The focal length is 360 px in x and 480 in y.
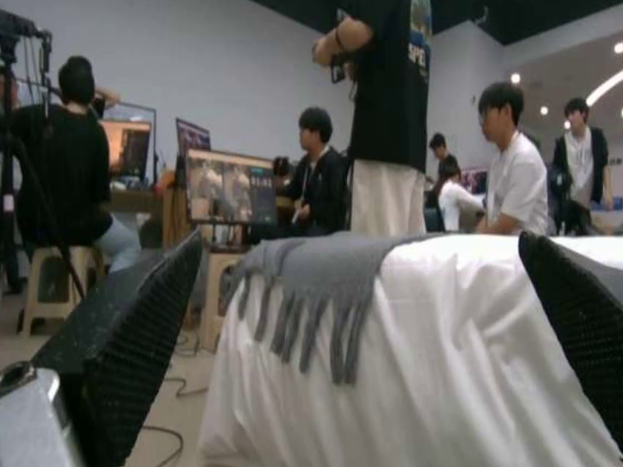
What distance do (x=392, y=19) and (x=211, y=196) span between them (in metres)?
1.25

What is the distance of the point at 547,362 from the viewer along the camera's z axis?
0.33 metres

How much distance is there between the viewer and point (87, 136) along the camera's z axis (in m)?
2.26

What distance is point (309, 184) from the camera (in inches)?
99.08

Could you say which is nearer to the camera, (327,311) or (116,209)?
(327,311)

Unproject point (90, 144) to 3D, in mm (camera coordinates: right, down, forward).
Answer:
(-1335, -402, 2272)

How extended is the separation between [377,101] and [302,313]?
101.5 cm

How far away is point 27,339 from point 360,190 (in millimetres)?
1987

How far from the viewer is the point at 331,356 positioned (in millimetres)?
490

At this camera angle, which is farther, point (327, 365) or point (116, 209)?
point (116, 209)

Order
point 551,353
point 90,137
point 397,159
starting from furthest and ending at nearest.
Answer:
1. point 90,137
2. point 397,159
3. point 551,353

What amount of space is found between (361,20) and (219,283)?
126.1cm

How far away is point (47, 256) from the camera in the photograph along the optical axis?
222.7 cm

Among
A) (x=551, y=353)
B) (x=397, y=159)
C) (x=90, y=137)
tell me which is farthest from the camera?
(x=90, y=137)

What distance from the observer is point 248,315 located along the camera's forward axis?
66.7 cm

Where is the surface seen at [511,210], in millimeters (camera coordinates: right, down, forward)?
(1018, -86, 1796)

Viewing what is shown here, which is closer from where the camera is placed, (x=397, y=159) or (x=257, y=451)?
(x=257, y=451)

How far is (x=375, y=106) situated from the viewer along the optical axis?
1.41 metres

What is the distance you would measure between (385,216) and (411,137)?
256mm

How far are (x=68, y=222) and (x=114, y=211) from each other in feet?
1.89

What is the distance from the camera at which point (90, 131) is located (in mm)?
2287

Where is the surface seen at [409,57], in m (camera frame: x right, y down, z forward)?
(0.388, -0.519, 1.414)

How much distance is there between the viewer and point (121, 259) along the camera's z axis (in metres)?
2.39
